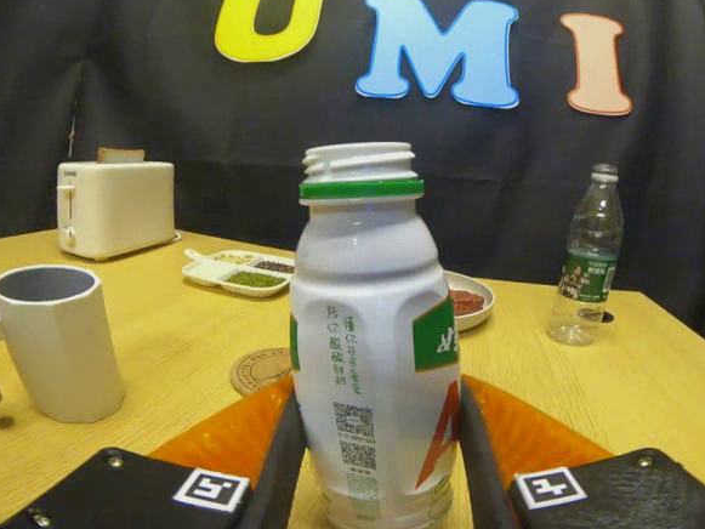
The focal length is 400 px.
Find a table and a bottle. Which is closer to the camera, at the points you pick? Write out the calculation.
Table: pixel (667, 379), depth ≈ 28.5 cm
Bottle: pixel (374, 342), depth ≈ 9.9 cm
Depths: 9.9 < 28.5
Closer to the camera: bottle
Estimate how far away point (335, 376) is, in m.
0.10
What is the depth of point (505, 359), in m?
0.34
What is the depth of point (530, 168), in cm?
77.0
